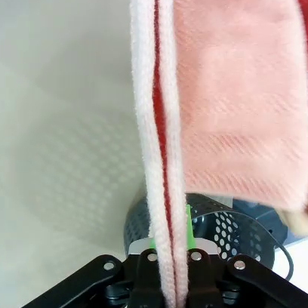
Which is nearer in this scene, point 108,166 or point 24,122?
point 24,122

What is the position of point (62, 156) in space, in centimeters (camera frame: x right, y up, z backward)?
(-16.8, -0.5, -48.6)

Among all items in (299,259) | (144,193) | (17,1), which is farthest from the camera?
(299,259)

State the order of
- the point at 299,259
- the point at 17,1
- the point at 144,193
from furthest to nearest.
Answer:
the point at 299,259 > the point at 144,193 > the point at 17,1

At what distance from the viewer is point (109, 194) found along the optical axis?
0.53 m

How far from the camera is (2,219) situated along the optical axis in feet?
1.56

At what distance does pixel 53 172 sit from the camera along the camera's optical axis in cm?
48.7

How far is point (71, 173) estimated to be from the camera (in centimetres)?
49.8

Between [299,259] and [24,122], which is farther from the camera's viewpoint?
[299,259]

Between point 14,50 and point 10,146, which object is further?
point 10,146

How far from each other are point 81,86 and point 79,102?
0.095 feet

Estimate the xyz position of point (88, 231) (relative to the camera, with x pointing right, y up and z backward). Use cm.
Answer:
(-13.5, -15.8, -53.2)

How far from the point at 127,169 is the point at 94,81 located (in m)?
0.18

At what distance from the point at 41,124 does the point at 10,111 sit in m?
0.07

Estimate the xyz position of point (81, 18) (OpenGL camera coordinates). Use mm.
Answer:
(-133, 244, -439)

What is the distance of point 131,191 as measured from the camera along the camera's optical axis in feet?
1.77

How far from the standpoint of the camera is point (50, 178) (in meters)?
0.49

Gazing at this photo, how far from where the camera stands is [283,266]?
728 millimetres

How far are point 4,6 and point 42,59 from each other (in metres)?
0.13

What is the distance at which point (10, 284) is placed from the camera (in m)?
0.51

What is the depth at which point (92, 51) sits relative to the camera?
46.0cm

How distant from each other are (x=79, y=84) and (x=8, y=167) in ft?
0.67

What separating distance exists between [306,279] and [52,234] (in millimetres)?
858
